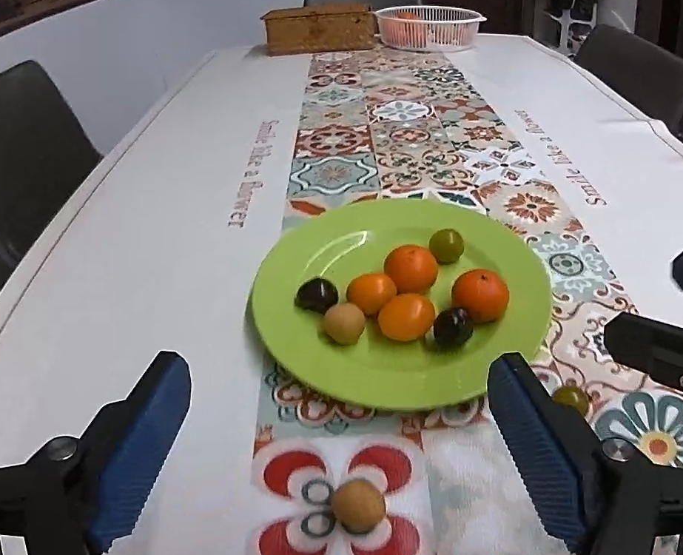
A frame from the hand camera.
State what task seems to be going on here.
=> Small round fruit-like items seem to be getting picked up from the table and put on the plate.
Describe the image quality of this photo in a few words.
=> Fairly clear, slightly soft and grainy
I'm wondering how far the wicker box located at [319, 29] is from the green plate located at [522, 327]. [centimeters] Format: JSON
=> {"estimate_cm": 88.4}
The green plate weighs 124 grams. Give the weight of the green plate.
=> 124 grams
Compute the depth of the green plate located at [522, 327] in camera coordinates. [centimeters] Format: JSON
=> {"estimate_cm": 28.8}
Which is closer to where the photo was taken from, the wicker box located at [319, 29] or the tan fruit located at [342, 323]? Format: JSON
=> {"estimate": "tan fruit"}
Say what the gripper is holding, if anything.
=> Nothing, it's open and empty
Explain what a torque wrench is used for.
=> It is used to tighten a bolt or nut to a specific torque.
